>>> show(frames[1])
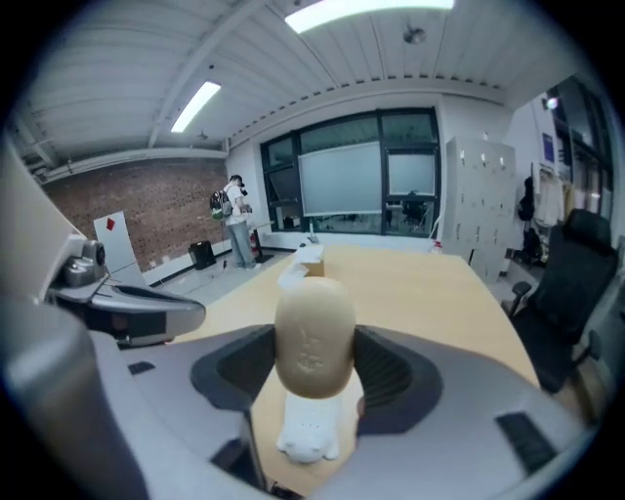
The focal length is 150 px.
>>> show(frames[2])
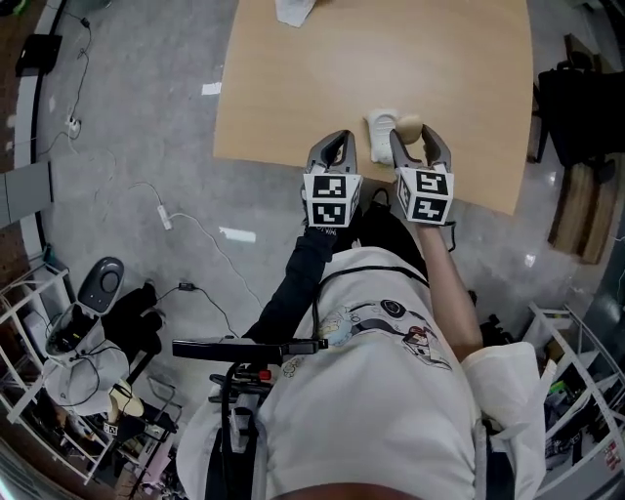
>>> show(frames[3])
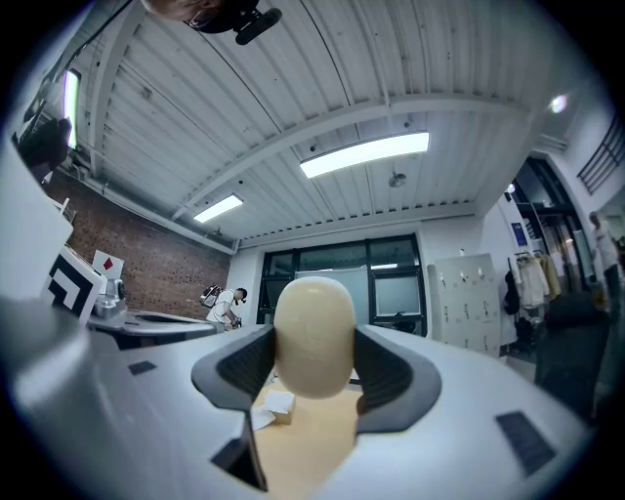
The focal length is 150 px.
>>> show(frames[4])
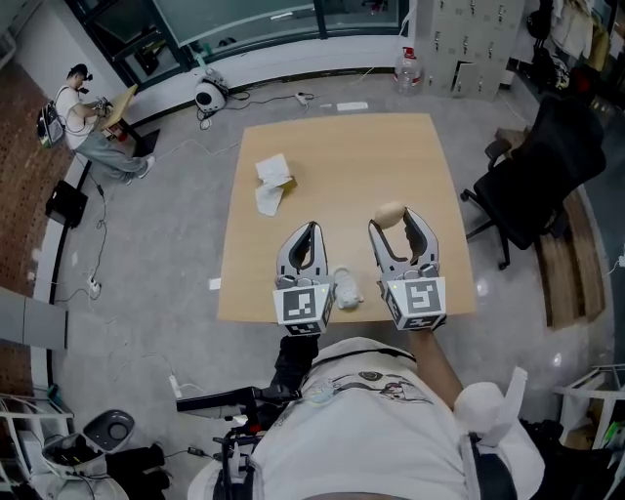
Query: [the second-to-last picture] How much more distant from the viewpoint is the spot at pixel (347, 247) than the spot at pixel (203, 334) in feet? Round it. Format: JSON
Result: {"estimate_ft": 9}
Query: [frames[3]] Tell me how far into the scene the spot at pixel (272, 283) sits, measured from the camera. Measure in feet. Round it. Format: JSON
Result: {"estimate_ft": 11}
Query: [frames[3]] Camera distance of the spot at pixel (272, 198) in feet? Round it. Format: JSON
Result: {"estimate_ft": 7}
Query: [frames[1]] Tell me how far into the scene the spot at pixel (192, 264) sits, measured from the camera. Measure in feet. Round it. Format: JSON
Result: {"estimate_ft": 9}
